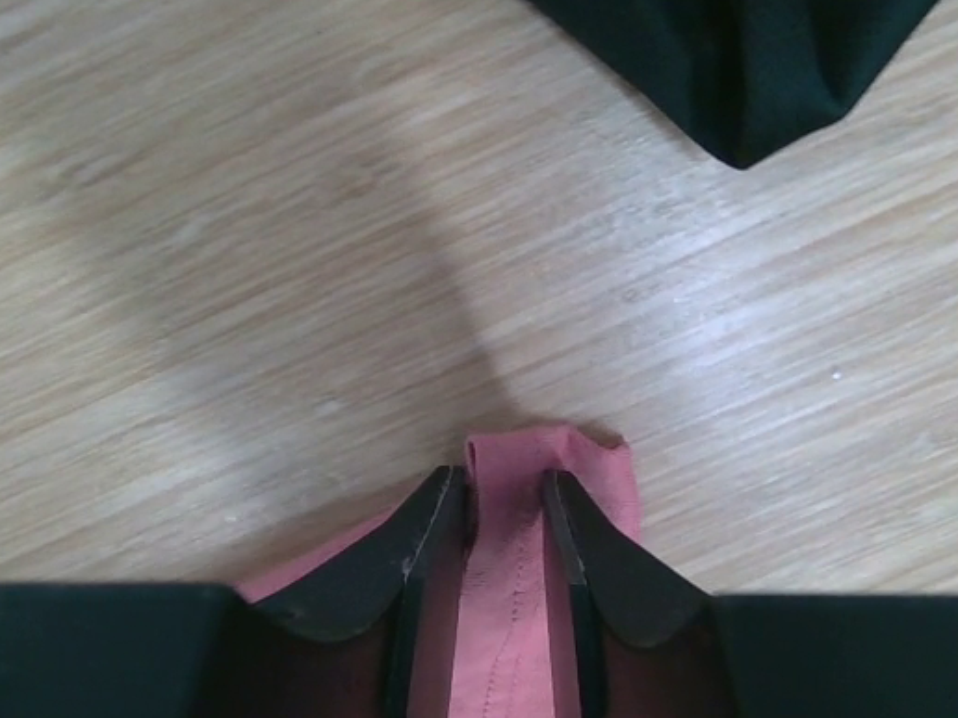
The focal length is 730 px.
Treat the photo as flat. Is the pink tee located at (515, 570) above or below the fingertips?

below

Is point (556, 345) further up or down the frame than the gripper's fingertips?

up

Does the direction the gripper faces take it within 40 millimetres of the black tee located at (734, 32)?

no

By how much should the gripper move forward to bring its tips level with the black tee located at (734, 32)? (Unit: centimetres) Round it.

3 centimetres

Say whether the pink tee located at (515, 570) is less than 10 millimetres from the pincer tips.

no

